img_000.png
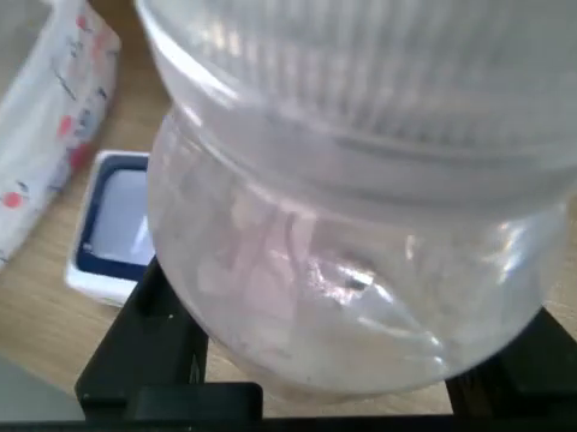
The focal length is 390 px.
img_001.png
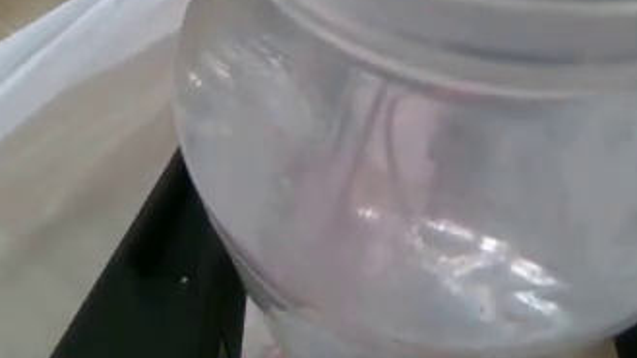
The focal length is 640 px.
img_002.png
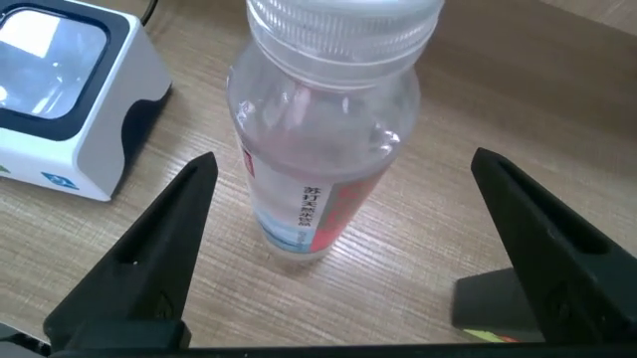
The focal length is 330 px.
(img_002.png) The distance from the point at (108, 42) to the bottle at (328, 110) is 0.197 metres.
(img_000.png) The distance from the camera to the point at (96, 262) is 0.274 metres.
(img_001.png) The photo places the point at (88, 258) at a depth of 0.280 metres.
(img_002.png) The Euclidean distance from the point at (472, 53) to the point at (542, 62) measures 0.072 metres.
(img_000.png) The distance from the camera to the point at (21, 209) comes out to 0.336 metres.
